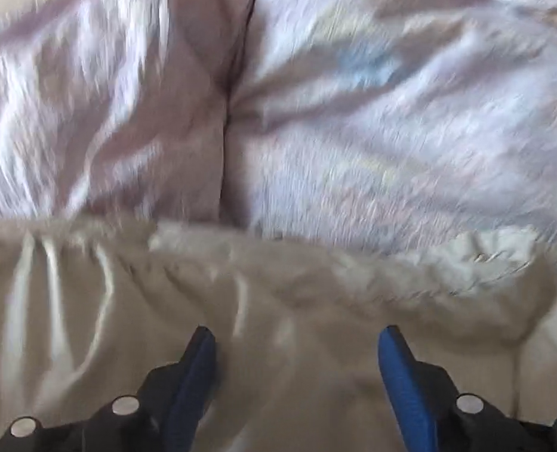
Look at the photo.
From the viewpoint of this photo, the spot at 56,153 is 294 mm away.
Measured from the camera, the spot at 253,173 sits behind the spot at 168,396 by 226 mm.
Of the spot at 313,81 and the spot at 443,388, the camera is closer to the spot at 443,388.
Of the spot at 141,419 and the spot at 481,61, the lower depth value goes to the spot at 141,419.
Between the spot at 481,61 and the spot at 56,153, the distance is 366 mm.
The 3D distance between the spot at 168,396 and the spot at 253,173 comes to 241 mm.
